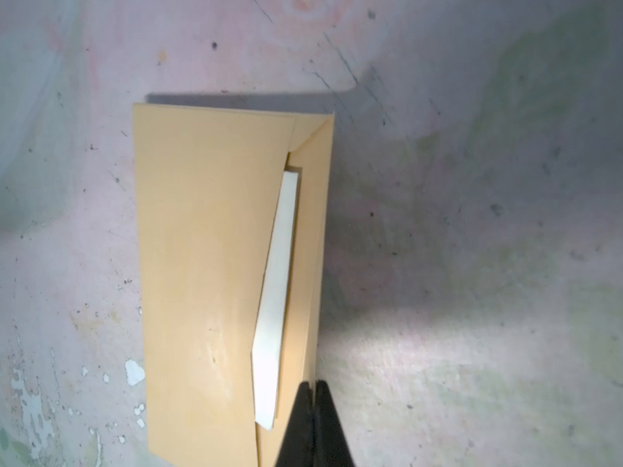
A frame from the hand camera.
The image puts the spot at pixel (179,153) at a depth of 14.0 centimetres.
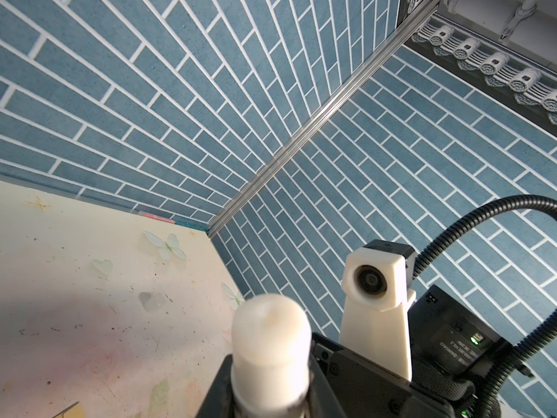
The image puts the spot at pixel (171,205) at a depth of 66.0 centimetres.
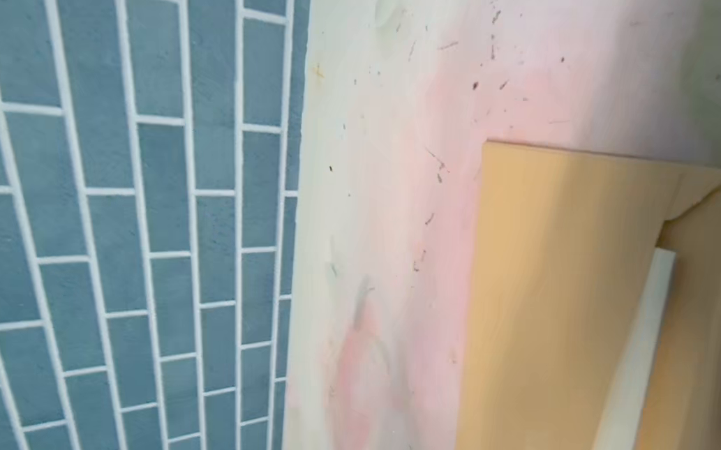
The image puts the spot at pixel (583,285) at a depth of 15.0 centimetres.
